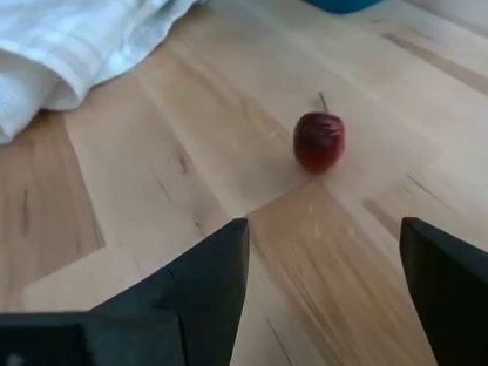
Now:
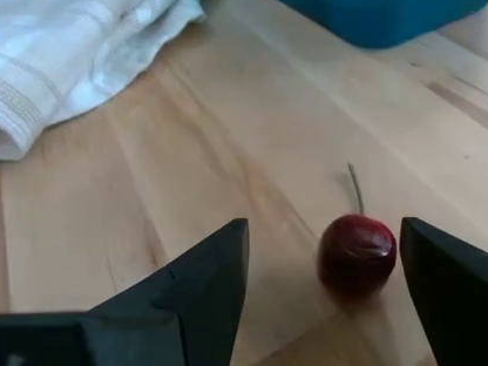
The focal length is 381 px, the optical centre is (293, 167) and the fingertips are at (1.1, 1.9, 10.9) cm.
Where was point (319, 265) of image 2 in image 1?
[294, 149]
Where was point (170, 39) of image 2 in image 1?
[179, 17]
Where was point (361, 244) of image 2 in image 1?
[320, 124]
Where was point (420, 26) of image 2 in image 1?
out of view
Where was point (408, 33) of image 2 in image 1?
out of view
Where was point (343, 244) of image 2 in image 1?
[308, 127]
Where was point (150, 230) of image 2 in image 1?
[180, 147]
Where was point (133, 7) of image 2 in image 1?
out of view
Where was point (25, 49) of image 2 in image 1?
[76, 26]
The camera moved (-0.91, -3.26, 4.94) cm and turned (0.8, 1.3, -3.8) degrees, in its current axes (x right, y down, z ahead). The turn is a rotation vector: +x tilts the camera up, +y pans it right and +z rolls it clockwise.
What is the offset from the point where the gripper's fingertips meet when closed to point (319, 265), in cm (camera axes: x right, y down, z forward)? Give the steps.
Same point in image 1: (294, 149)
Lens distortion: small
Without the rotation = (294, 149) rotated by (-0.8, -1.3, 3.8) degrees = (286, 154)
Parallax in y = 154 - 265 = -111 px
Pixels from centre = 154 - 167 = -13 px
Depth = (focal length · move down - pixels from centre · move ahead) / parallax = (381 · (-3.26) - (-13) · 4.94) / (-111) = (-1242.06 - (-64.22)) / (-111) = -1177.84 / (-111) = 10.6 cm
Right of the camera = (x - centre x) · depth / focal length = (319 - 293) · 10.6 / 381 = 0.7 cm
Down from the camera = (y - centre y) · depth / focal length = (265 - 167) · 10.6 / 381 = 2.7 cm
From the fingertips = (right, down, depth) - fingertips = (0.7, 2.7, 10.6) - (1.1, 1.9, 10.9) = (-0.4, 0.8, -0.3) cm
Would the fingertips close on that exact spot? yes
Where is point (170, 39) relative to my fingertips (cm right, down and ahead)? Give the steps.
Same point in image 1: (179, 17)
Lens distortion: small
Without the rotation = (179, 17) rotated by (-0.8, -1.3, 3.8) degrees = (180, 15)
Parallax in y = 15 - 39 = -24 px
Pixels from centre = 15 - 167 = -152 px
Depth = (focal length · move down - pixels from centre · move ahead) / parallax = (381 · (-3.26) - (-152) · 4.94) / (-24) = (-1242.06 - (-750.88)) / (-24) = -491.18 / (-24) = 20.5 cm
Right of the camera = (x - centre x) · depth / focal length = (170 - 293) · 20.5 / 381 = -6.6 cm
Down from the camera = (y - centre y) · depth / focal length = (39 - 167) · 20.5 / 381 = -6.9 cm
From the fingertips = (right, down, depth) - fingertips = (-6.6, -6.9, 20.5) - (1.1, 1.9, 10.9) = (-7.7, -8.8, 9.6) cm
Would the fingertips close on that exact spot? no
